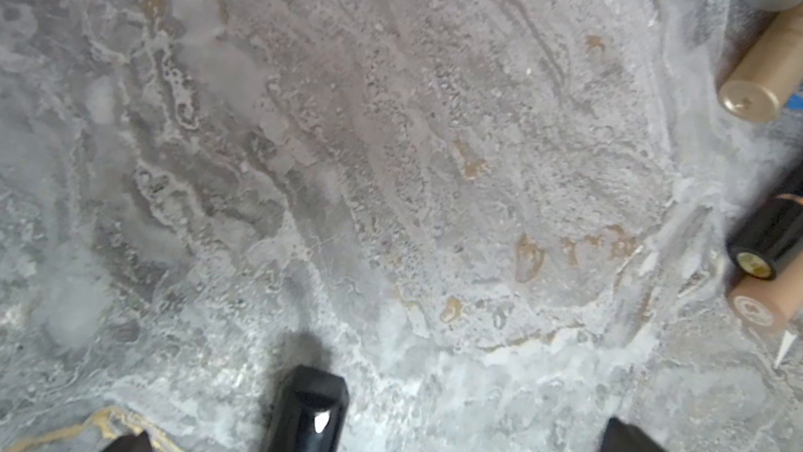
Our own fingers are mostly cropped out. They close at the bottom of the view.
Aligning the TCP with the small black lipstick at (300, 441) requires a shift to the left.
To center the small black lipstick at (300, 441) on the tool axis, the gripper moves 2 centimetres to the left and 3 centimetres down.
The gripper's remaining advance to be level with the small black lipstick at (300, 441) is 2 centimetres.
